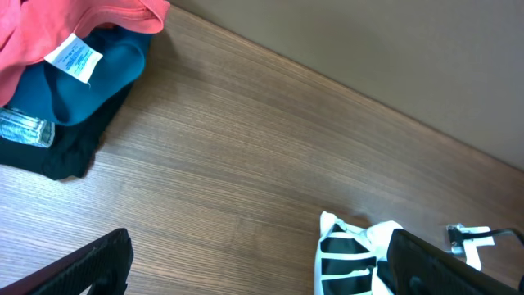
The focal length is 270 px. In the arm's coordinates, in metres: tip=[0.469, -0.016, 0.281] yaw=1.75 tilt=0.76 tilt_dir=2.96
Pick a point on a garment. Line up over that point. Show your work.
Garment: at (41, 24)
Where the gripper would land: (191, 220)
Gap right in the image ≈ -0.151 m
Gap up in the image ≈ 0.166 m
Image right, in the arm's axes = (cos(yaw), sin(yaw)) = (cos(1.75), sin(1.75)) = (-0.178, 0.984)
Image up, in the arm's axes = (-sin(yaw), cos(yaw)) = (-0.984, -0.178)
Move = gap right × image right + gap up × image up = -0.151 × (-0.178, 0.984) + 0.166 × (-0.984, -0.178) = (-0.136, -0.178) m
Goal = tip + move = (0.469, -0.016) + (-0.136, -0.178) = (0.333, -0.194) m
Distance to move = √((-0.136)² + (-0.178)²) = 0.224 m
Lined up before the move (within 0.02 m)? 0.224 ≥ 0.02, so no
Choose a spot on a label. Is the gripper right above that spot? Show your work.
Label: at (74, 57)
Where the gripper would land: (191, 220)
Gap right in the image ≈ -0.130 m
Gap up in the image ≈ 0.151 m
Image right, in the arm's axes = (cos(yaw), sin(yaw)) = (cos(1.75), sin(1.75)) = (-0.178, 0.984)
Image up, in the arm's axes = (-sin(yaw), cos(yaw)) = (-0.984, -0.178)
Move = gap right × image right + gap up × image up = -0.130 × (-0.178, 0.984) + 0.151 × (-0.984, -0.178) = (-0.125, -0.155) m
Goal = tip + move = (0.469, -0.016) + (-0.125, -0.155) = (0.344, -0.171) m
Distance to move = √((-0.125)² + (-0.155)²) = 0.199 m
Lined up (within 0.02 m)? 0.199 ≥ 0.02, so no
